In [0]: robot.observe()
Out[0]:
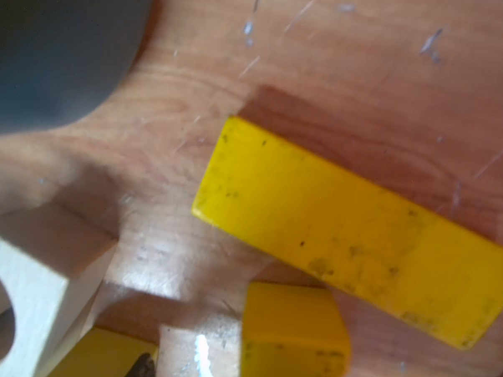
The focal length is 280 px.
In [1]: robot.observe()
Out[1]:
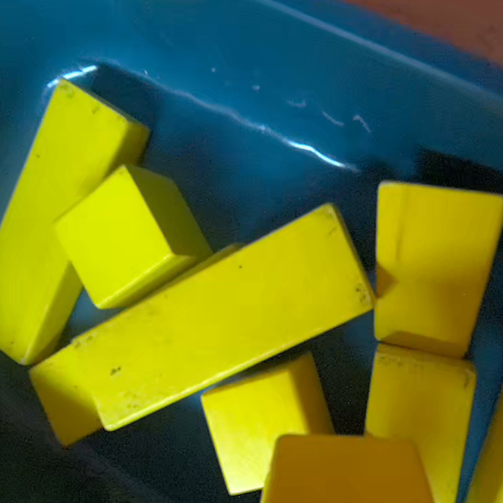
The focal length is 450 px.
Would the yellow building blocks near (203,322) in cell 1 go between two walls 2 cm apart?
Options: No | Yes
No
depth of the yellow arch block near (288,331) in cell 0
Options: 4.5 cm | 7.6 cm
7.6 cm
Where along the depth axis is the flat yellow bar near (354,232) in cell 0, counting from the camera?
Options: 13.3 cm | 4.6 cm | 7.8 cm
7.8 cm
